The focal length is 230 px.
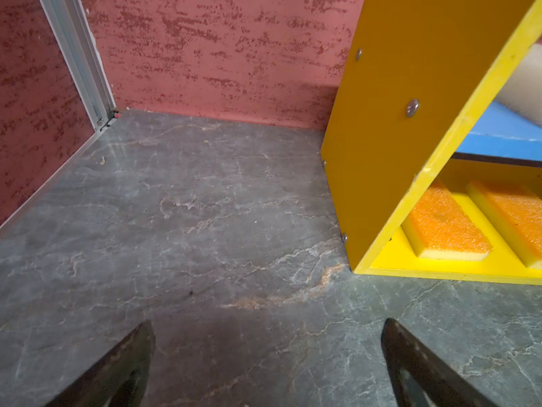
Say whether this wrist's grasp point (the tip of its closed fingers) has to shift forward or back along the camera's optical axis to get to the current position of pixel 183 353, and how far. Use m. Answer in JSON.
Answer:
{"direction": "forward", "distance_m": 0.071}

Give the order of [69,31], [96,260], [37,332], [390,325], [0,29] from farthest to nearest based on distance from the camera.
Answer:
[69,31]
[0,29]
[96,260]
[37,332]
[390,325]

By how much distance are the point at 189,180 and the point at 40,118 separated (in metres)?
0.23

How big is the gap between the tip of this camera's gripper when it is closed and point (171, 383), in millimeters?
107

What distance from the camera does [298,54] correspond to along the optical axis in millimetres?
364

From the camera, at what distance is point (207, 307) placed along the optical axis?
188 mm

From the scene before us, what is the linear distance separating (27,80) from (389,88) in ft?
1.38

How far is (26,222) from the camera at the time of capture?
0.722 feet

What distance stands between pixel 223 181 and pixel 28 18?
310mm

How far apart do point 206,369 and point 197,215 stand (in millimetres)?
138

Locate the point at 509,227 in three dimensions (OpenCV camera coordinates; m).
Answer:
(0.266, 0.025, 0.259)

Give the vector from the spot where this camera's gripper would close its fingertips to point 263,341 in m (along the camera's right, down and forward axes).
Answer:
(-0.004, 0.049, 0.082)

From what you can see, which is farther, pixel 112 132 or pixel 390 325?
pixel 112 132

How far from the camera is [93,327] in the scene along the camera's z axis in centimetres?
16.8

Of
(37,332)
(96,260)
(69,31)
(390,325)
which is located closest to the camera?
(390,325)

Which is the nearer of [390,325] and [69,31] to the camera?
[390,325]

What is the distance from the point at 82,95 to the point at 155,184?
9.56 inches

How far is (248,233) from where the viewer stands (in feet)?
0.80

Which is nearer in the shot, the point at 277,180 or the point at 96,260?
the point at 96,260

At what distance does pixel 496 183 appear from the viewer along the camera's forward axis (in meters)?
0.30

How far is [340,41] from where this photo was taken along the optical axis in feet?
1.15

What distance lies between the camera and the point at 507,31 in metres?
0.10

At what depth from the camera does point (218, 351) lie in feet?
0.55

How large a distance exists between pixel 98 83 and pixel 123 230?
0.29 meters

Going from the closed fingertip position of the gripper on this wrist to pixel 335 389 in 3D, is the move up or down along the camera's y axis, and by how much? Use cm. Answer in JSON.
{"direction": "down", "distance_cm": 7.1}

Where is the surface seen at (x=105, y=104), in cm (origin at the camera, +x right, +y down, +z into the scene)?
(-28.9, -16.1, 39.4)

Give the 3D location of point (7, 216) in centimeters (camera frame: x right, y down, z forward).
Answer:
(-32.4, 1.5, 27.5)
